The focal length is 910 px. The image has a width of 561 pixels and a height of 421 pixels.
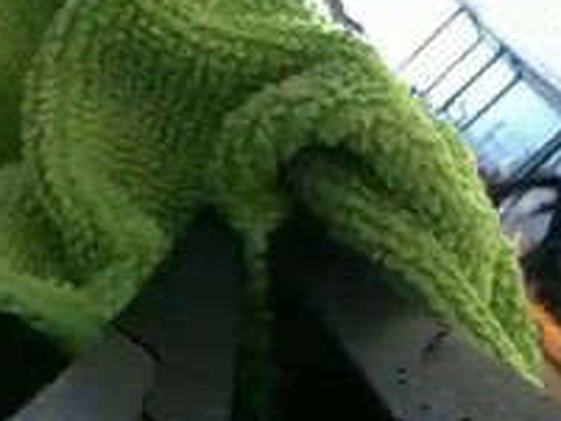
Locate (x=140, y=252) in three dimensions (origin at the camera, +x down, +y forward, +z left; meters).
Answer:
(0.004, 0.097, 0.015)

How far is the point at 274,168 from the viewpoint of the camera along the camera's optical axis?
0.317 feet

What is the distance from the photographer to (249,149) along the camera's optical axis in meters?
0.10

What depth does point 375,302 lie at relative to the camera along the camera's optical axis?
83mm

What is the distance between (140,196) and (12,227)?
1.4cm

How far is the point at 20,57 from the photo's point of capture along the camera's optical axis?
10.7cm

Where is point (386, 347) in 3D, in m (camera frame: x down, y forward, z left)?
(0.011, 0.074, -0.008)

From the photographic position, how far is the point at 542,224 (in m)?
2.78

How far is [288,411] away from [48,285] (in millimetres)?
28

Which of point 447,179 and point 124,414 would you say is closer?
point 124,414

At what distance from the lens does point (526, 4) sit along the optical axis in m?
3.87

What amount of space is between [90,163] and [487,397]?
5.0 centimetres

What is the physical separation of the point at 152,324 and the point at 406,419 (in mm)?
23

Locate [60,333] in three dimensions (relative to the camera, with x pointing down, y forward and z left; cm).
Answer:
(1.2, 9.2, 2.3)

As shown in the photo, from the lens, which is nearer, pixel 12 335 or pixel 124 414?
pixel 124 414

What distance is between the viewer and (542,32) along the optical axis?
3886 mm

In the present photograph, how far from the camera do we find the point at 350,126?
0.09m

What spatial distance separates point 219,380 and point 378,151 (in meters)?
0.04

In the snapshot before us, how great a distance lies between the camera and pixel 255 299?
0.09m
